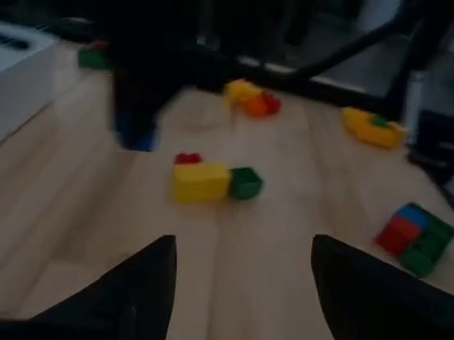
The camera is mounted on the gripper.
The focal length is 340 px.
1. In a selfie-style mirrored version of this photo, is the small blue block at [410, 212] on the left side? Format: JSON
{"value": "yes"}
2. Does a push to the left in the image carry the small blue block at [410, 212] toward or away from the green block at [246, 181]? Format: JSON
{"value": "toward"}
